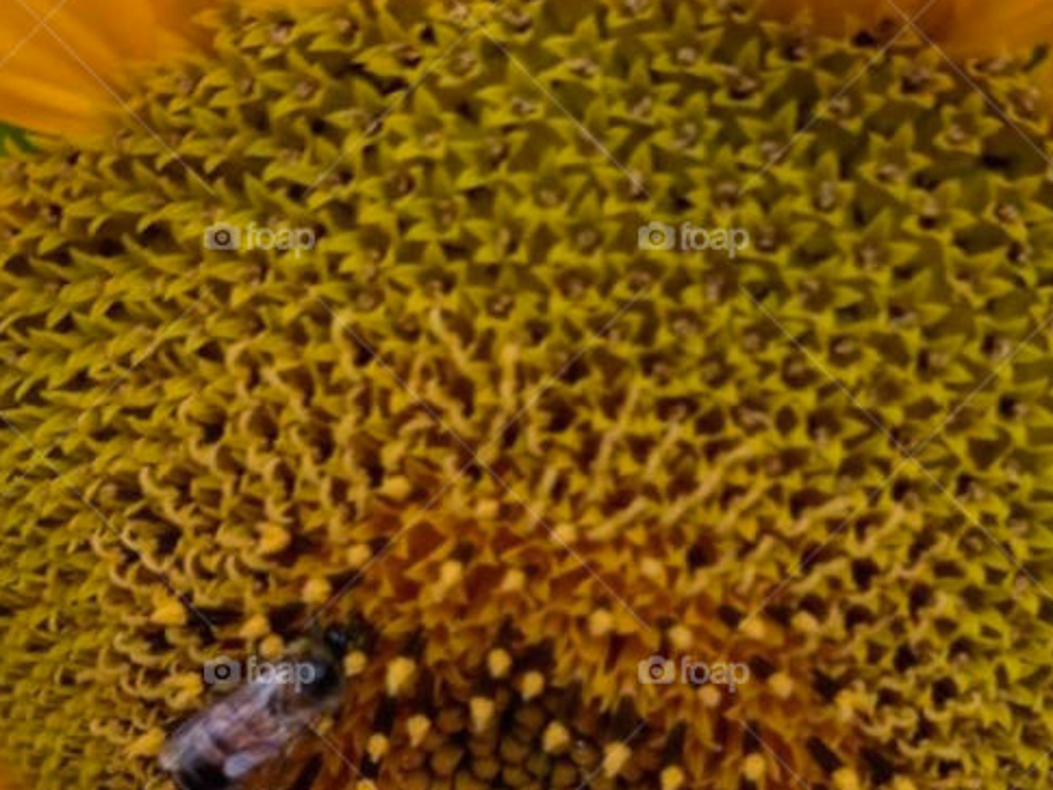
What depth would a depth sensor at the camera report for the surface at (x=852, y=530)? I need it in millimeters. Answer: 174 mm.
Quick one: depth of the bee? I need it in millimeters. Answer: It's about 181 mm away.
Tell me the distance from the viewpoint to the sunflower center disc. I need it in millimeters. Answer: The camera is 173 mm from the sunflower center disc.
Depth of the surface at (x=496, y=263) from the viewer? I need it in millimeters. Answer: Somewhere near 170 mm.
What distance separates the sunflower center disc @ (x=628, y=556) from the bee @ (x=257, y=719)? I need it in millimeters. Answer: Best guess: 25 mm.
